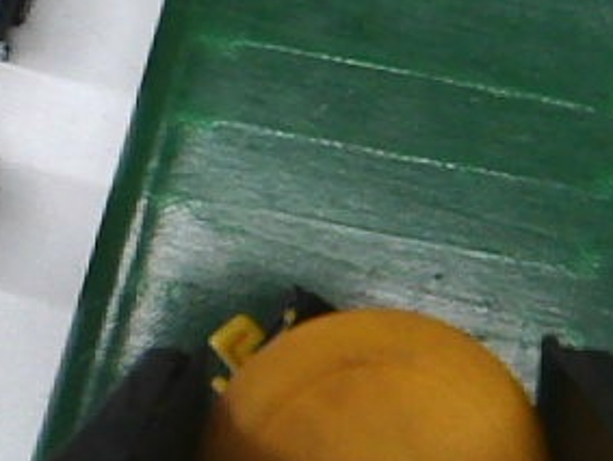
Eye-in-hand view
Operator: What depth would a depth sensor at the camera report for point 310,115? Reply in plain English.
Robot: Point 310,115 lies at roughly 189 millimeters from the camera.
Operator: Would you say point 137,185 sits under 100 millimeters away from the camera? Write 1 for yes and 0 for no.
Robot: 0
Operator: Along the viewing direction, how far away is point 577,176? Reply in plain English.
Robot: The image puts point 577,176 at a depth of 190 millimeters.
Operator: Which sits closer to the camera, point 529,178 or point 497,436, in this frame? Reply in plain English.
Robot: From the camera's viewpoint, the closer of point 529,178 and point 497,436 is point 497,436.
Operator: So is point 546,202 further from the camera than 76 millimeters, would you say? Write 1 for yes and 0 for no.
Robot: 1
Operator: What distance separates point 503,442 from the camera? Reply in plain English.
Robot: The range from the camera to point 503,442 is 111 millimeters.
